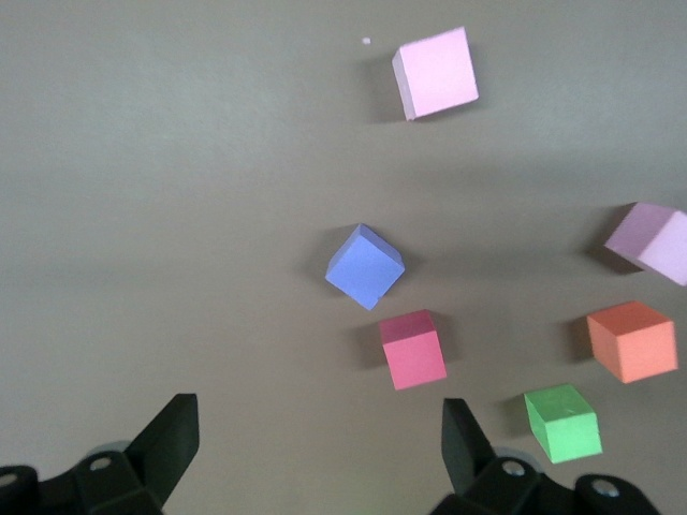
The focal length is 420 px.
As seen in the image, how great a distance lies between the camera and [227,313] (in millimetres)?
504

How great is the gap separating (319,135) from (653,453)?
61.1 centimetres

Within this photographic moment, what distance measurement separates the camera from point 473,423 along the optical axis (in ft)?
0.425

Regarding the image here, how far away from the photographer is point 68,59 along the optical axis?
1.394ft

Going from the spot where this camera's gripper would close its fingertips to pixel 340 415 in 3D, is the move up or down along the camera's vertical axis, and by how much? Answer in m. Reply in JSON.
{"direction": "down", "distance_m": 0.139}

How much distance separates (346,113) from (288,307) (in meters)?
0.232

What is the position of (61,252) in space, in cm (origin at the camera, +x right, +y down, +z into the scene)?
(-33.3, -1.1, 48.2)

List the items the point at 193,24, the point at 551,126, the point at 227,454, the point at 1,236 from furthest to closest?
the point at 227,454, the point at 1,236, the point at 551,126, the point at 193,24

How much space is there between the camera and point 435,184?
1.516 ft

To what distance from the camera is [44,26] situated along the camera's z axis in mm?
417

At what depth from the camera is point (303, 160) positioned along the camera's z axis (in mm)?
454

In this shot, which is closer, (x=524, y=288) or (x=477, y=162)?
(x=477, y=162)

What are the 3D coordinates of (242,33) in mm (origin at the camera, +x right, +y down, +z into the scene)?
(-106, -232, 419)

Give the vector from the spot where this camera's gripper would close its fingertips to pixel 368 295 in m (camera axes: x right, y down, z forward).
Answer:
(0.033, -0.027, 0.270)

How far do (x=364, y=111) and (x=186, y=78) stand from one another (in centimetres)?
18.9

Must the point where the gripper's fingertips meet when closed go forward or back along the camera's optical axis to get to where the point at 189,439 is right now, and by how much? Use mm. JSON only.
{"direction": "back", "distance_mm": 19}

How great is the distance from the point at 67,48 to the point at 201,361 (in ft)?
1.219

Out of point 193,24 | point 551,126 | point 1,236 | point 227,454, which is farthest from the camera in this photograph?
point 227,454

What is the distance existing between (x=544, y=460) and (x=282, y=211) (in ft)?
1.596

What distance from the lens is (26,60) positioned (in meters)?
0.425

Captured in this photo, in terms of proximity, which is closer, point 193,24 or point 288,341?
point 193,24

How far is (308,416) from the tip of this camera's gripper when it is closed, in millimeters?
408

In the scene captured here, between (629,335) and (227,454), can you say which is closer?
(629,335)

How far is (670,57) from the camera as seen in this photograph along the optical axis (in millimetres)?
427

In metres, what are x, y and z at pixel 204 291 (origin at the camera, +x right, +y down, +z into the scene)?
(-0.170, 0.035, 0.496)

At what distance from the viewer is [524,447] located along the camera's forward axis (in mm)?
561

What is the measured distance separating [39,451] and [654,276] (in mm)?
822
